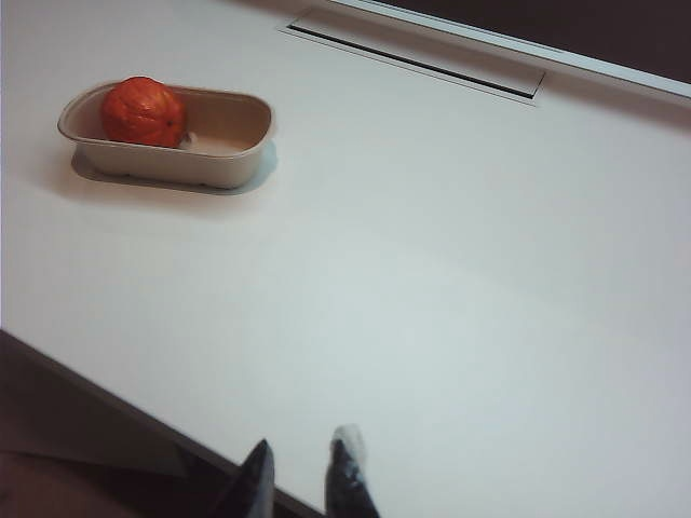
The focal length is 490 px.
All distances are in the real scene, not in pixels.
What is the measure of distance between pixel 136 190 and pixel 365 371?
0.276 meters

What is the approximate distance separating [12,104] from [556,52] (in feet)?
2.361

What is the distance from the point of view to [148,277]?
384 millimetres

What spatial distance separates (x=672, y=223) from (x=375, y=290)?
1.037 feet

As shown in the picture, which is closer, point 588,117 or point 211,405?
point 211,405

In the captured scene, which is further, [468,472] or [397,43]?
[397,43]

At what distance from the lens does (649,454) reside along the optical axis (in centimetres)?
31.7

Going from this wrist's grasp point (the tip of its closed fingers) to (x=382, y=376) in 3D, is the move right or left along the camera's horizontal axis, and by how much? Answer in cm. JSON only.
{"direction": "right", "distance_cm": 3.0}

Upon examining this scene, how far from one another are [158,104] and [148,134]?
0.028 metres

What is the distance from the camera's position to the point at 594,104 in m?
0.649

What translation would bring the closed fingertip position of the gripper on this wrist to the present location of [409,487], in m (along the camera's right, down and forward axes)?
(0.043, 0.098, 0.195)

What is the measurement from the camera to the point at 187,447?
11.93 inches

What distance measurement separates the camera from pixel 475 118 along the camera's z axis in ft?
1.971

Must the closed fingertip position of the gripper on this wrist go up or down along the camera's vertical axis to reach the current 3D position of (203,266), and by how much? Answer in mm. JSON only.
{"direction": "up", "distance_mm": 30}

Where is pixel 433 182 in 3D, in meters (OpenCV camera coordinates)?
(0.084, -0.076, 0.501)

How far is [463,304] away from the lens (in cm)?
39.2

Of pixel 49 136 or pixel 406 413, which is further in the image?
pixel 49 136

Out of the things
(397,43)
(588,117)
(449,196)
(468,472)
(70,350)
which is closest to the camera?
(468,472)

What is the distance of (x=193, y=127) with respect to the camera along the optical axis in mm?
512

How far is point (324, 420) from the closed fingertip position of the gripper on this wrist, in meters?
0.229

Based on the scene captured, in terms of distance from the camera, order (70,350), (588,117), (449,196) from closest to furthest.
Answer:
1. (70,350)
2. (449,196)
3. (588,117)

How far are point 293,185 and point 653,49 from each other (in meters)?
0.541

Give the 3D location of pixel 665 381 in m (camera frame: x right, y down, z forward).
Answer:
(0.228, 0.090, 0.357)

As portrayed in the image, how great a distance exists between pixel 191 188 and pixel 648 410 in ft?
1.355

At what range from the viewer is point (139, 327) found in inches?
13.88

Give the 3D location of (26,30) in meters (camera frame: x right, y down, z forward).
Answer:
(-0.445, -0.310, 0.669)

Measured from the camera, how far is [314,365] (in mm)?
342
